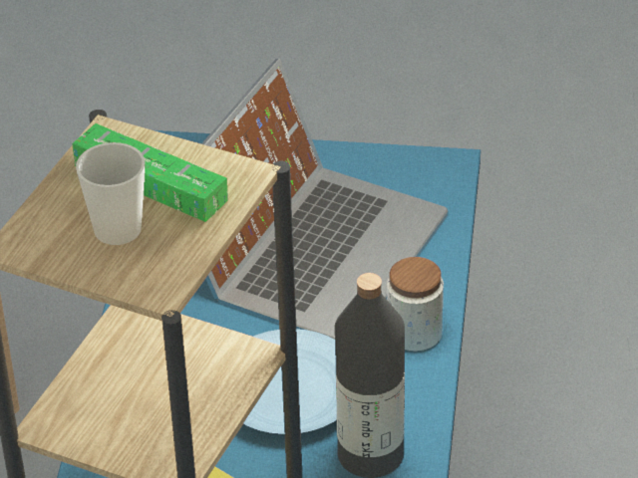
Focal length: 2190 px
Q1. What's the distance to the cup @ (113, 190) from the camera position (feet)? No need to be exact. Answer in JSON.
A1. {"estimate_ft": 7}

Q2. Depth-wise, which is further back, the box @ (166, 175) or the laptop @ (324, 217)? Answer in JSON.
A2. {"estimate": "laptop"}

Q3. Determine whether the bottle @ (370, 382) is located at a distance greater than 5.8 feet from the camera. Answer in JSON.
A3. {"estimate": true}

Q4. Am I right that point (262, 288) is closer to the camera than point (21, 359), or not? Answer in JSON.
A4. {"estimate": true}

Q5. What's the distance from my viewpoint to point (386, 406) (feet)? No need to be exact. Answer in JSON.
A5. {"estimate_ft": 9}

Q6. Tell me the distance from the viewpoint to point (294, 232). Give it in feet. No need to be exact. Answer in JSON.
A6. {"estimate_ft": 10}

